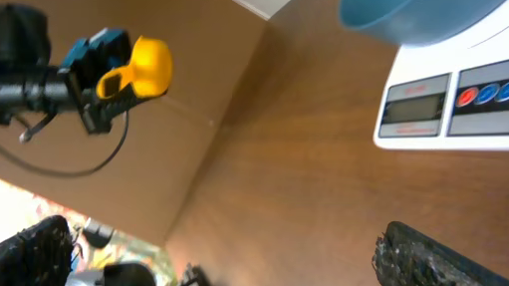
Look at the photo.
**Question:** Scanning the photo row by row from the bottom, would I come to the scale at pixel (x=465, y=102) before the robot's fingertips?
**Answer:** no

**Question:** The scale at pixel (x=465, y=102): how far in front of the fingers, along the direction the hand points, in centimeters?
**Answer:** 15.4 cm

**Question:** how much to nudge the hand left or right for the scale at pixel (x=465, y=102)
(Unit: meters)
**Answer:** right by 0.177 m

